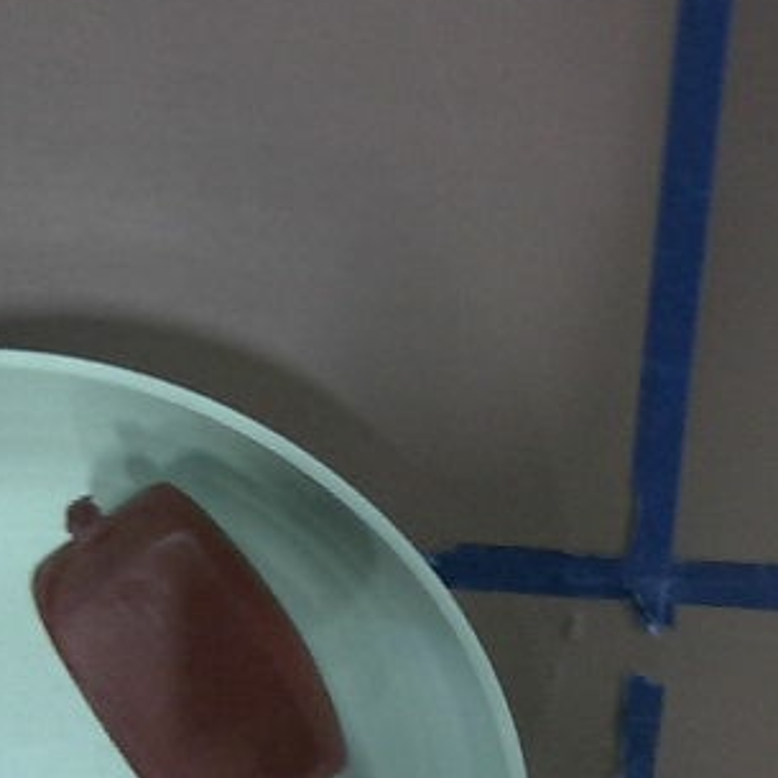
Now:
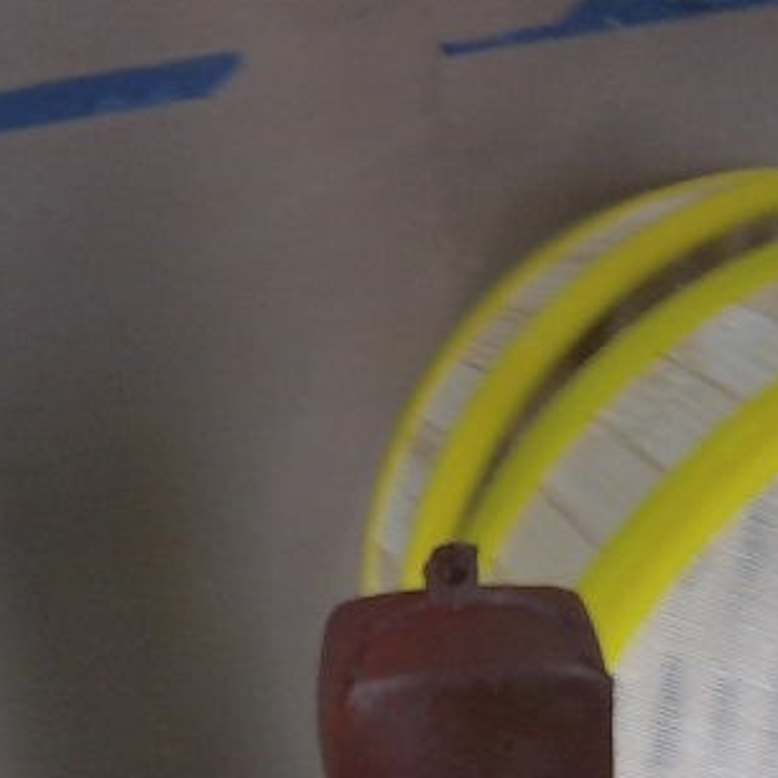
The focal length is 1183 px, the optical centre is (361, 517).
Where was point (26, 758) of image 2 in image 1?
out of view
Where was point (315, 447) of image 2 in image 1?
out of view
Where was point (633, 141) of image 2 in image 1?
out of view
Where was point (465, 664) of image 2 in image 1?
out of view
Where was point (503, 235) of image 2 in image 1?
out of view
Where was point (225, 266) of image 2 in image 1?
out of view
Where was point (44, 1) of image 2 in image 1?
out of view
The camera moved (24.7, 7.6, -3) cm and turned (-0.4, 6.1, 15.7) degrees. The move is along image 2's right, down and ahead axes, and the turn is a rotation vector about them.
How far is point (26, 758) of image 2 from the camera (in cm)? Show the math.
Same point in image 1: out of view, so can't triangulate
Depth by eye: about 33.7 cm
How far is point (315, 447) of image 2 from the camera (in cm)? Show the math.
Same point in image 1: out of view, so can't triangulate
Depth by eye: about 32.9 cm
